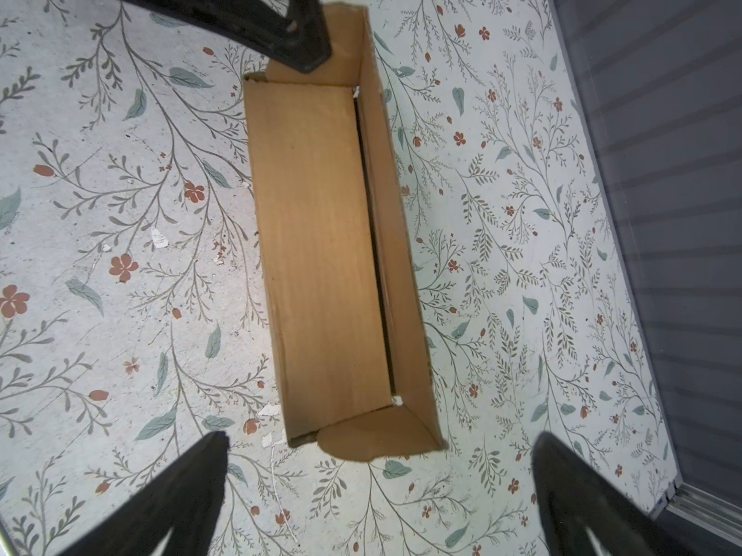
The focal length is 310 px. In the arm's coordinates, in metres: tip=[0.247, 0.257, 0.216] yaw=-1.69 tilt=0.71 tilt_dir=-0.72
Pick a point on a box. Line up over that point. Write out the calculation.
Box: at (352, 367)
Spot straight below the gripper: (334, 402)
Error right in the image ≈ 0.008 m
Error up in the image ≈ 0.015 m
Image right, in the arm's axes = (cos(yaw), sin(yaw)) = (cos(-1.69), sin(-1.69)) = (-0.119, -0.993)
Image up, in the arm's axes = (-sin(yaw), cos(yaw)) = (0.993, -0.119)
Move = error right × image right + error up × image up = 0.008 × (-0.119, -0.993) + 0.015 × (0.993, -0.119) = (0.014, -0.010) m
New position = tip + move = (0.247, 0.257) + (0.014, -0.010) = (0.261, 0.247) m
Distance to move = √(0.014² + (-0.010)²) = 0.017 m
Lined up already (within 0.02 m)? 0.017 < 0.02, so yes
